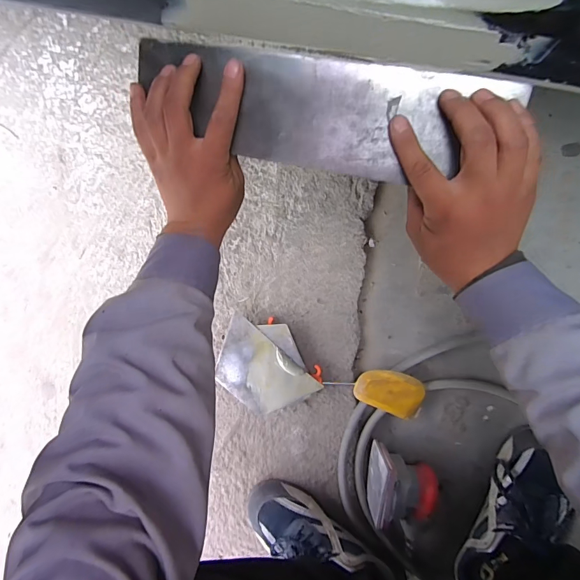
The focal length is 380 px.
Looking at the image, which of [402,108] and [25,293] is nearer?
[402,108]

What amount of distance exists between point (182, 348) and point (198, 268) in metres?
0.082

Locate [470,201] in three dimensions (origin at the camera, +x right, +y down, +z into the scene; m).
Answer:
(0.137, -0.067, 0.287)

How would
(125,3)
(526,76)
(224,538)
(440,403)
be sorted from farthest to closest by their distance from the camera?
(224,538) → (440,403) → (125,3) → (526,76)

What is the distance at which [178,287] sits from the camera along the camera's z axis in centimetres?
35.1

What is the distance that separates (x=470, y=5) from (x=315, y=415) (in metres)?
0.542

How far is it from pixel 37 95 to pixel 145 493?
691 mm

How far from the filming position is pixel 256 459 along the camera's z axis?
2.064 ft

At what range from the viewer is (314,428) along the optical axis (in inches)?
24.22

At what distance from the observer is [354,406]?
0.603m

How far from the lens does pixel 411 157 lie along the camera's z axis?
0.992 ft

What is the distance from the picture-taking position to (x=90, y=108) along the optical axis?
63.2 cm

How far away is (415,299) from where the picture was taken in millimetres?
587

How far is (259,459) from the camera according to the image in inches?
24.76

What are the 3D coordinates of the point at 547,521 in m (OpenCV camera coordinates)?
(0.332, 0.299, 0.486)

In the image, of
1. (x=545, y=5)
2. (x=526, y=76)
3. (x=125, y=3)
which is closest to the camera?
(x=545, y=5)

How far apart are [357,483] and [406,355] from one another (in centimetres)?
22.0

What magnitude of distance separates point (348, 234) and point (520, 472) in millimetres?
412

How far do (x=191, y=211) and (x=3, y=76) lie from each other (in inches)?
22.61

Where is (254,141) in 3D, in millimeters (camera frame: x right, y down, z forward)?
(-32, -136, 344)

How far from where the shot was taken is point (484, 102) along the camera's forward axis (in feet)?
0.922

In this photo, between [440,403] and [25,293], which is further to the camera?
[25,293]

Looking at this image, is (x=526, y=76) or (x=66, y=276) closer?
(x=526, y=76)
